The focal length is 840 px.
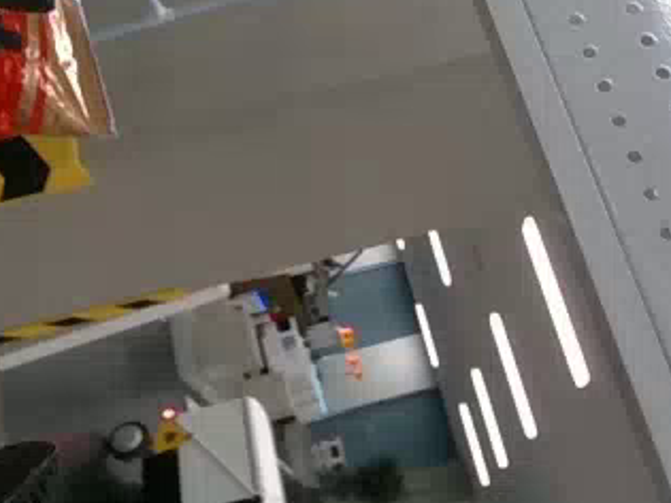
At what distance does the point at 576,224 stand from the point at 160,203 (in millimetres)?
1516

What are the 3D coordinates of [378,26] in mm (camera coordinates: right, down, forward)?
(81, -424, 1566)

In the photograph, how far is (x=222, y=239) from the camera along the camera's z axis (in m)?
1.95

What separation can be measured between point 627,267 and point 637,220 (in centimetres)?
1.9

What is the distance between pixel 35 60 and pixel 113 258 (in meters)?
1.65

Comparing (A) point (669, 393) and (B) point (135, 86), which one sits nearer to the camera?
(A) point (669, 393)

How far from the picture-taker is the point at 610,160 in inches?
11.94

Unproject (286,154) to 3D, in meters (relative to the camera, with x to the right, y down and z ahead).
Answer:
(-0.096, -0.195, 1.684)

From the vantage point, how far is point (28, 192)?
157.1 centimetres

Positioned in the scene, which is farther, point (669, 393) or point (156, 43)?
point (156, 43)

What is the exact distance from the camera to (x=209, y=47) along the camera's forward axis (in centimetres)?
158.7

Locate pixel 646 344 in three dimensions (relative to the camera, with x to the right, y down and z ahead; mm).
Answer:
(105, 31, 278)

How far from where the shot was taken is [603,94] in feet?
1.03

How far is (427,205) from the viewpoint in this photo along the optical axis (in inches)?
80.95

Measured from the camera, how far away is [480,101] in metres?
1.68

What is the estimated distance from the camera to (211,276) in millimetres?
2123

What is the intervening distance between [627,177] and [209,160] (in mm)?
1385

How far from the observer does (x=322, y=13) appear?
5.218ft

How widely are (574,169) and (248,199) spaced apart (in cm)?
153.4
